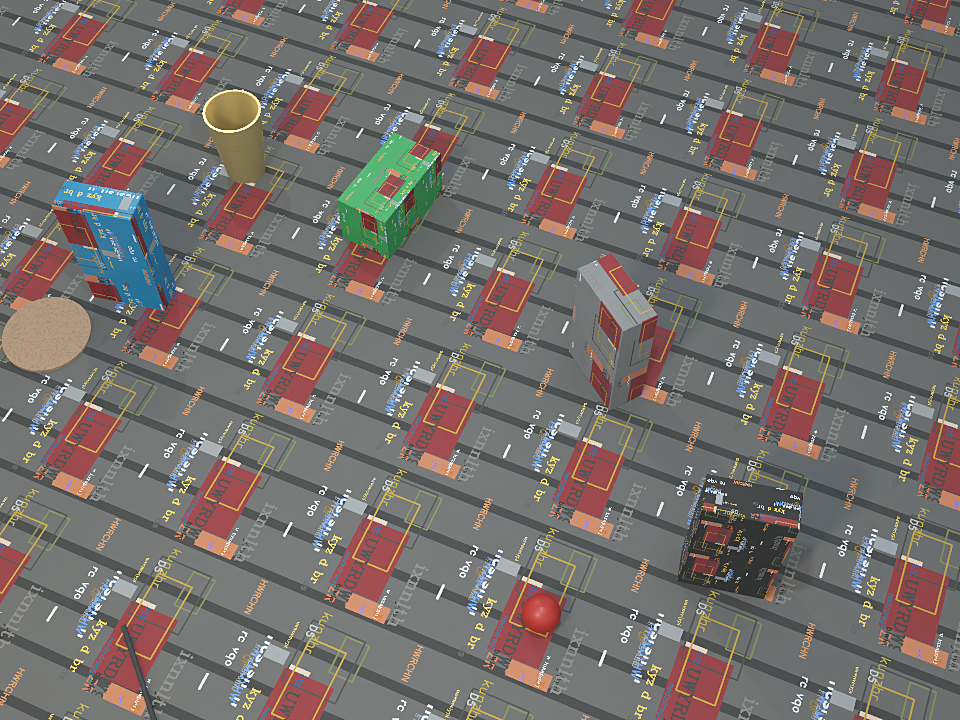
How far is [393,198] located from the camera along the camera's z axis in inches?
57.41

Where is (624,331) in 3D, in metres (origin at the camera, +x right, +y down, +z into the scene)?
(0.147, -0.029, 1.251)

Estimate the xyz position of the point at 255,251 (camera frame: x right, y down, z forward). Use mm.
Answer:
(-275, -133, 1509)

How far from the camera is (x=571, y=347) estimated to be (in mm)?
1415

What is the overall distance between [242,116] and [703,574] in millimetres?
793

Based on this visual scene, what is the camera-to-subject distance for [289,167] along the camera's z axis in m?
1.580

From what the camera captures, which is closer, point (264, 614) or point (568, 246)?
point (264, 614)

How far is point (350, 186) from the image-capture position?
1468 millimetres

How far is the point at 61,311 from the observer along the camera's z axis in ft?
4.783

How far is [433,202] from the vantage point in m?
1.546

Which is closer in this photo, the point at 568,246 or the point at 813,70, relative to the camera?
the point at 568,246

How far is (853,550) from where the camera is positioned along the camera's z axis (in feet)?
4.254

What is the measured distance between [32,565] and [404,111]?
0.740 m

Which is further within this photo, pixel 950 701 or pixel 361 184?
pixel 361 184

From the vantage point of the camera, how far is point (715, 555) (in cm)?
120.6

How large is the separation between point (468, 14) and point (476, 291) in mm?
475

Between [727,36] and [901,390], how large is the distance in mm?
585
